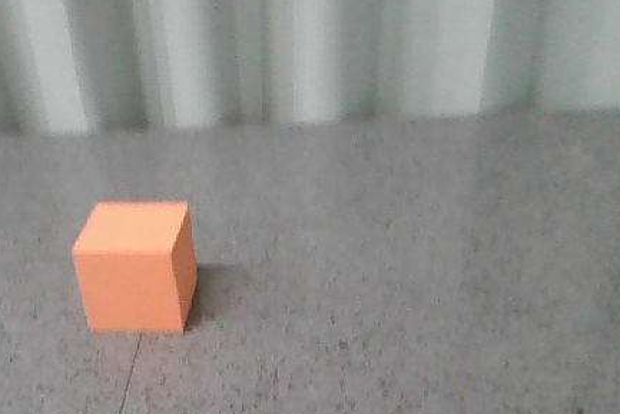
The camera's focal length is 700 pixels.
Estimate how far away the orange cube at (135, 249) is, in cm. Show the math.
Actual span ≈ 8.2 cm
Edges: (135, 202), (135, 330)
Apparent span = 330 - 202 = 128 px
Distance from the camera = focal length * actual span / apparent span = 700 * 8.2 / 128 = 44.8 cm
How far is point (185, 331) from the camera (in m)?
0.441
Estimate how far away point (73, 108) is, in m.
0.718
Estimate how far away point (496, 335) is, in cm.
41.5
